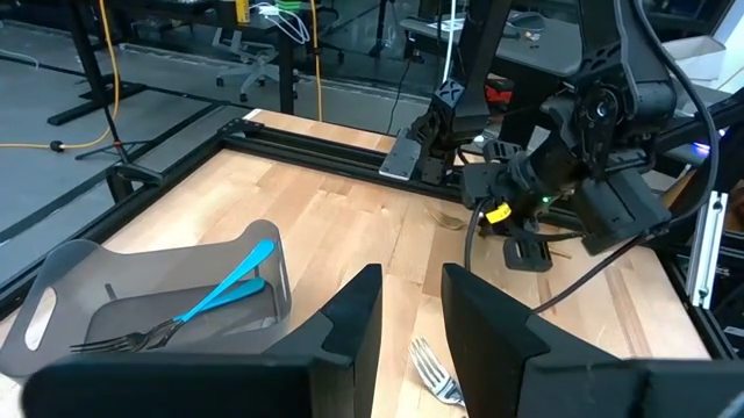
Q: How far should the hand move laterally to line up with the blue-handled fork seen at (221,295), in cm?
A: Left: 16.6 centimeters
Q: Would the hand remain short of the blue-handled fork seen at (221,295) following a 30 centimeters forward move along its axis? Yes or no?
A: No
